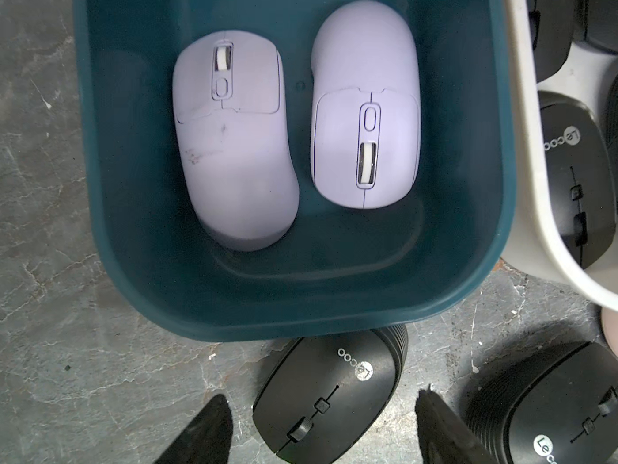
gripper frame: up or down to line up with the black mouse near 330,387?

Down

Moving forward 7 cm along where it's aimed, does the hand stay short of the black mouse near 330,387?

No

